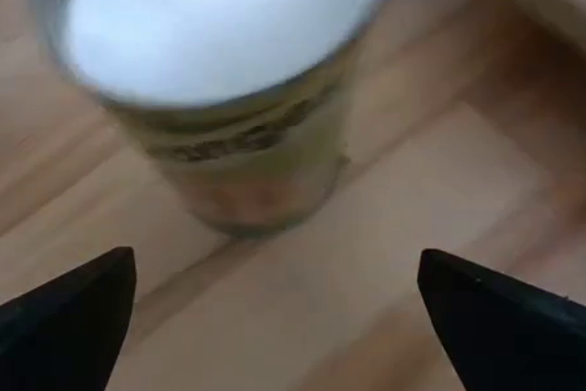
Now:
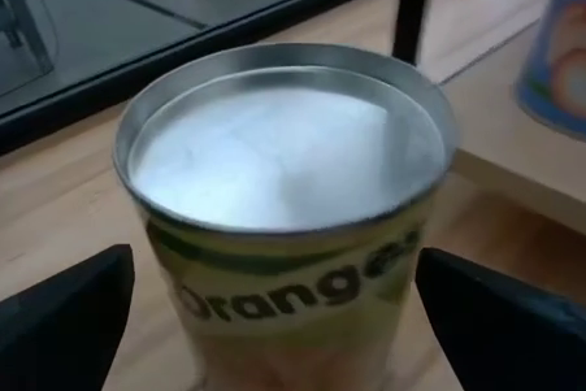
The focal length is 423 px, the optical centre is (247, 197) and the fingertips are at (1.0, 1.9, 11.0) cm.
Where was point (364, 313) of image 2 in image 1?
[291, 148]
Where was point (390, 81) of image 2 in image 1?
out of view
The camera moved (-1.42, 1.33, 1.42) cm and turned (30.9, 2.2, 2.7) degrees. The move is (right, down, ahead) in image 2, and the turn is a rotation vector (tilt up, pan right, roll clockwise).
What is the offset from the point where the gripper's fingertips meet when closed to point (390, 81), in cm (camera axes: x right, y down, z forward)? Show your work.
In image 1: out of view, so can't triangulate
Estimated depth ≈ 9.8 cm
Right of the camera = (x - centre x) · depth / focal length = (390 - 247) · 9.8 / 423 = 3.3 cm
Down from the camera = (y - centre y) · depth / focal length = (81 - 197) · 9.8 / 423 = -2.7 cm
From the fingertips = (right, down, depth) - fingertips = (3.3, -2.7, 9.8) - (1.0, 1.9, 11.0) = (2.3, -4.6, -1.2) cm
Between the fingers? no
